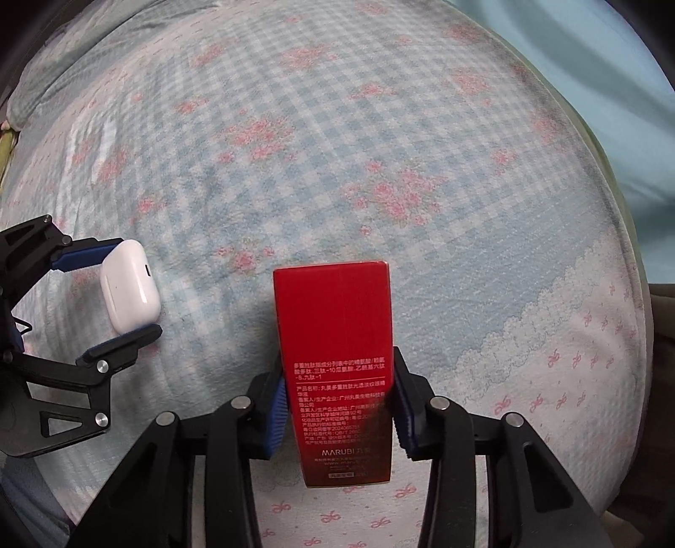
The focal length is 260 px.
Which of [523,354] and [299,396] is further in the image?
[523,354]

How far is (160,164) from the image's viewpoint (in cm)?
14.8

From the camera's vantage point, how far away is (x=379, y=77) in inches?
6.31

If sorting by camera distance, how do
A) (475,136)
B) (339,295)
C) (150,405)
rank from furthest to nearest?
(475,136) → (150,405) → (339,295)

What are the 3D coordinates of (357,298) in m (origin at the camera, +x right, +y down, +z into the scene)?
(0.007, 0.004, 0.090)

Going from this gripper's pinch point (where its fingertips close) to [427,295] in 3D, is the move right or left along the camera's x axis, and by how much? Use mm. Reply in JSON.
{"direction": "right", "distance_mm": 52}

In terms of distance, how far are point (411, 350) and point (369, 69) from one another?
223 mm

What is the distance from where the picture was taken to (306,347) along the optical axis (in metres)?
0.09

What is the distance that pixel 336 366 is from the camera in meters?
0.09

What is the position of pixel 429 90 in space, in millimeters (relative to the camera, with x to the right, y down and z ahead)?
(76, -165, 161)

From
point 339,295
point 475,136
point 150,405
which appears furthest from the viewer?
point 475,136

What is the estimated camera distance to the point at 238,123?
0.499ft

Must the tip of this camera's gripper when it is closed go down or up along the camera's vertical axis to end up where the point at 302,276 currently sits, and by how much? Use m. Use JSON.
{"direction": "up", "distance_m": 0.040}

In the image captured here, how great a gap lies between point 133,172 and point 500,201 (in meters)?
0.29

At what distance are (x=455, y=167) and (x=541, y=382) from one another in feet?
0.58

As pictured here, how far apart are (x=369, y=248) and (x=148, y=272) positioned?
0.451 feet

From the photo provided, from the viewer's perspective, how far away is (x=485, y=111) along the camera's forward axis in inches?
6.39

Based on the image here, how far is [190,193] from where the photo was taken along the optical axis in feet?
0.48

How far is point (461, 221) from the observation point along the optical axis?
15.4cm

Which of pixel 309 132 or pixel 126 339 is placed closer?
pixel 126 339

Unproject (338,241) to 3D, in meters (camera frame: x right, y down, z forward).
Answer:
(0.000, -0.027, 0.150)

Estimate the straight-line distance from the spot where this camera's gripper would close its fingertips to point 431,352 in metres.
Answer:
0.06

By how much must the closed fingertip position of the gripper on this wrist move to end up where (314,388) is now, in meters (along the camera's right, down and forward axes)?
(-0.010, 0.001, -0.037)

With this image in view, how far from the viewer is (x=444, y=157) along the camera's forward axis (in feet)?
0.51

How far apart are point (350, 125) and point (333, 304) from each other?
13.6 cm

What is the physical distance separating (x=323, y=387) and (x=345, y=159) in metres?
0.13

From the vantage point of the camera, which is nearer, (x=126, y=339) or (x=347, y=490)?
(x=126, y=339)
